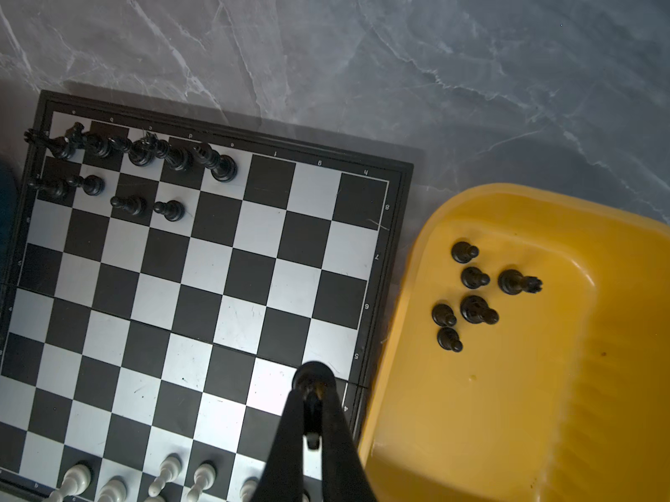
What's the distance from my viewpoint to point [72, 160]?
It's about 8.5 inches away.
What is the depth value of point [316, 462]?
It's about 8.4 inches away.
Between point [234, 310] and point [351, 472], which is nearer the lens?
Point [351, 472] is closest.
Tell me the distance from the viewpoint to point [199, 218].
Approximately 8.4 inches.
Give me the range from the camera to point [336, 421].
I'd say 3.1 inches.
What's the distance to point [225, 37] from the camera position?
Around 9.3 inches.
